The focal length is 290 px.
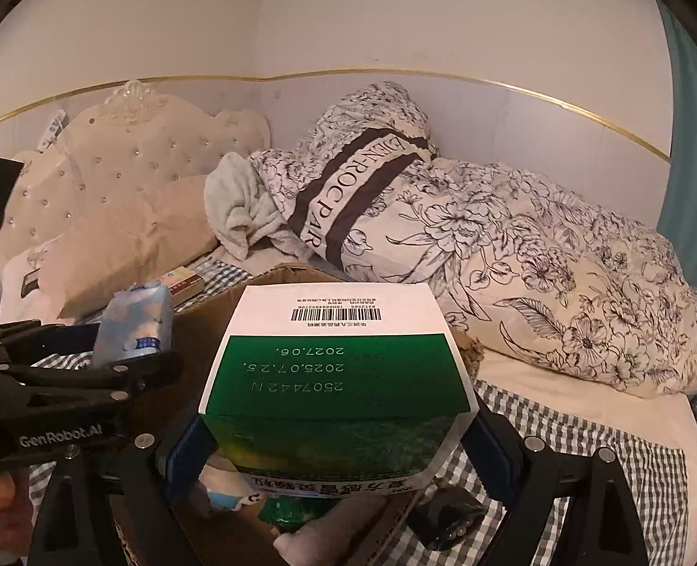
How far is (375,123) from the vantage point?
0.660 m

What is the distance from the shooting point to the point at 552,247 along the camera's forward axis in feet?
1.414

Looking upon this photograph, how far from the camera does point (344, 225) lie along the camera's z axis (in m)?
0.496

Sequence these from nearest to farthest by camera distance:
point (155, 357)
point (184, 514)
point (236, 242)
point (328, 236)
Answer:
1. point (155, 357)
2. point (184, 514)
3. point (328, 236)
4. point (236, 242)

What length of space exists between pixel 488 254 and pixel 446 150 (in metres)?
0.831

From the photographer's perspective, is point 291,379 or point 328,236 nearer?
point 291,379

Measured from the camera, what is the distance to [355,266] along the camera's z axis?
0.502m

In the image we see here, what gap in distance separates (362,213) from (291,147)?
126.3 centimetres

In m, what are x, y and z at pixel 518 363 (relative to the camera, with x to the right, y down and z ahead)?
(0.285, 0.131, 0.419)

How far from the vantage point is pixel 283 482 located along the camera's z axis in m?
0.100

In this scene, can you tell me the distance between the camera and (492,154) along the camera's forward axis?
97.2 centimetres

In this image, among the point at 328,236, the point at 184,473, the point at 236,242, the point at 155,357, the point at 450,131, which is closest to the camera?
the point at 184,473

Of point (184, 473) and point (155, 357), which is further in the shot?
point (155, 357)

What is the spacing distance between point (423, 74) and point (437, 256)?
3.326 feet

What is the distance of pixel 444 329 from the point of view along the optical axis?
10.8 centimetres

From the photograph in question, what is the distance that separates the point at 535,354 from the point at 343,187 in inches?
16.98

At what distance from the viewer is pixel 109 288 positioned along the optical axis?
1.297 ft

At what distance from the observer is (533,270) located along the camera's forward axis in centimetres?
40.6

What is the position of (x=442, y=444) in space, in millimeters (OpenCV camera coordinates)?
(33, 56, 88)

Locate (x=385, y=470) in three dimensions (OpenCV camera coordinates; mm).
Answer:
(15, 72, 96)

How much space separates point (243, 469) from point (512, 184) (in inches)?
26.05

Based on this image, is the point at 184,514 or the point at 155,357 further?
the point at 184,514

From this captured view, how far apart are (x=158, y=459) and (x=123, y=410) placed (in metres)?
0.028
